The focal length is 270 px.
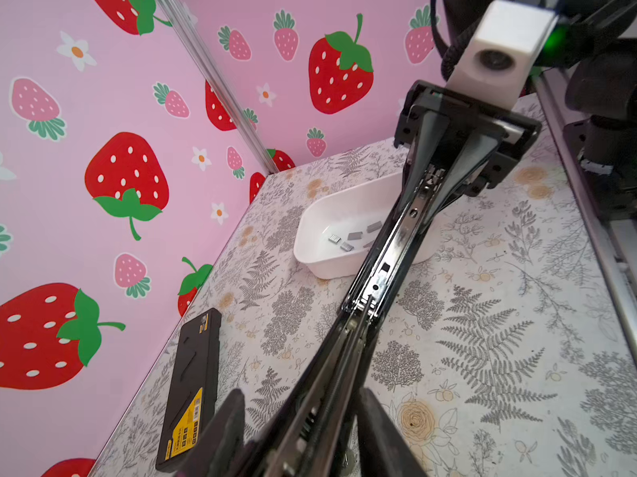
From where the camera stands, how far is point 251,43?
2.350 feet

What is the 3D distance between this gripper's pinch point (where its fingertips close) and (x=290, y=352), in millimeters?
352

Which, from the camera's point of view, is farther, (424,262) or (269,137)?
(269,137)

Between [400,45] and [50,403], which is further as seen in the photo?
[400,45]

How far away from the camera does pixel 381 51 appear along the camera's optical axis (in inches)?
25.52

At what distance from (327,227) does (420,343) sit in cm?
29.1

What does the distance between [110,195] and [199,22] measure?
49.7cm

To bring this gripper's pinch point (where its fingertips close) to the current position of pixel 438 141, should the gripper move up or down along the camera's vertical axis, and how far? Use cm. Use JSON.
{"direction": "up", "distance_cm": 12.5}

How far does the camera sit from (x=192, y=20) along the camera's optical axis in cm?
71.5

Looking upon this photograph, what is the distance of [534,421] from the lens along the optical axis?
0.259m

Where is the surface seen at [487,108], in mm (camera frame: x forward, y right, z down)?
(212, 125, -90)

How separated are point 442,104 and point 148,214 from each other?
633 millimetres

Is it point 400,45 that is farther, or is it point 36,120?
point 400,45

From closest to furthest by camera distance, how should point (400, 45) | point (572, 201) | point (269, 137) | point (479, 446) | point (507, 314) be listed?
point (479, 446) → point (507, 314) → point (572, 201) → point (400, 45) → point (269, 137)

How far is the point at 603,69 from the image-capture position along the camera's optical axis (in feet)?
1.030

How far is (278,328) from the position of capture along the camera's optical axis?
465 mm

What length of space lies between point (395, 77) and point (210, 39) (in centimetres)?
50.8

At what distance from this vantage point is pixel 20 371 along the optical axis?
0.404m

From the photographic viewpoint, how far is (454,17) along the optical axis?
0.240m

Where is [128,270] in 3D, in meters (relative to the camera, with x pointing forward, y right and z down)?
(0.559, -0.419, 0.066)

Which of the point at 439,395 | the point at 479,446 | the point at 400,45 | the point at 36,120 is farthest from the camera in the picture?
the point at 400,45

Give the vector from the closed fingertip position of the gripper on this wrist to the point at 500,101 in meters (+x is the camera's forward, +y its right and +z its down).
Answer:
(0.109, 0.134, -0.144)

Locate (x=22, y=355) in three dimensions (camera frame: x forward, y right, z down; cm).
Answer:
(40.9, -49.7, 18.3)

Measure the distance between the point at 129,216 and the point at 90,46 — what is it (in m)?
0.337

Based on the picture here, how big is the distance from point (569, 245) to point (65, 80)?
868 mm

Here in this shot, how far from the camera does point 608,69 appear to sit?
0.310 m

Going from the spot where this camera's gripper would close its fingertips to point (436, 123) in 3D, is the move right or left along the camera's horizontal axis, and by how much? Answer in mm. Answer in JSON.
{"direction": "right", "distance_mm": 98}
